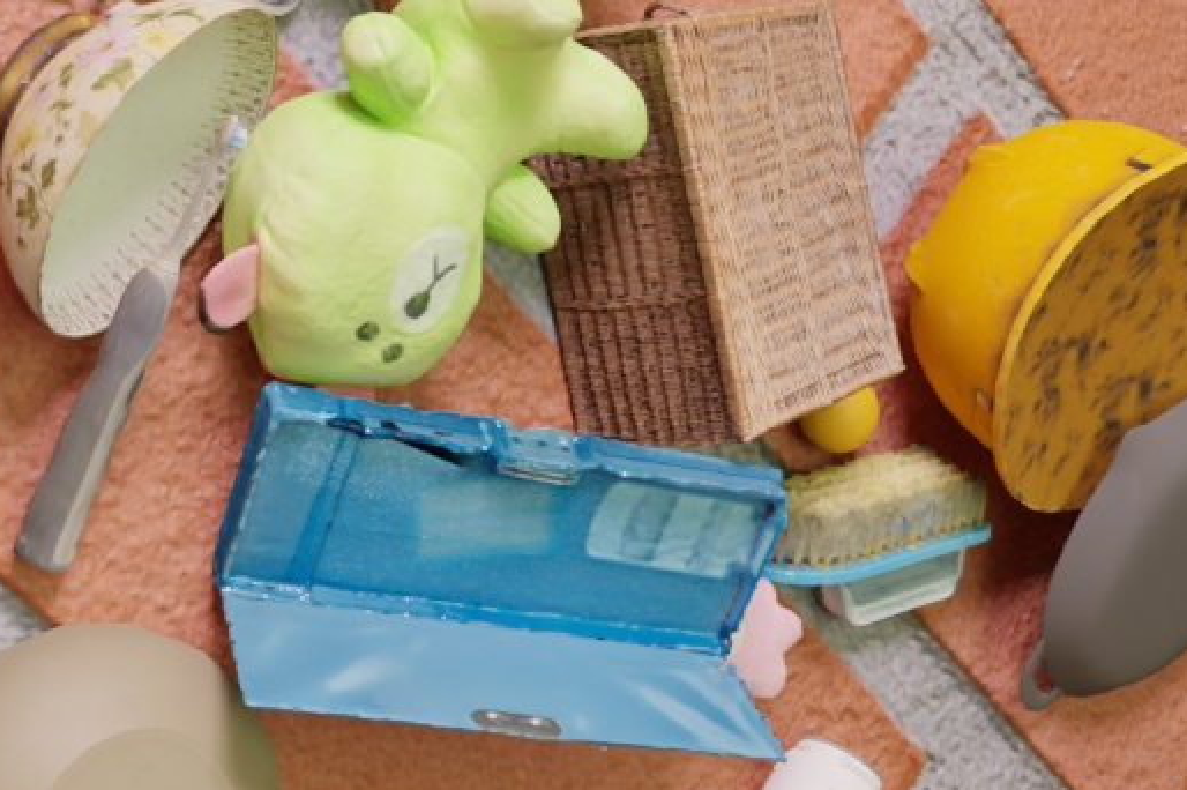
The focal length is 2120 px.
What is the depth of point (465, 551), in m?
0.80
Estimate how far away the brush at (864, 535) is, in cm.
104.4
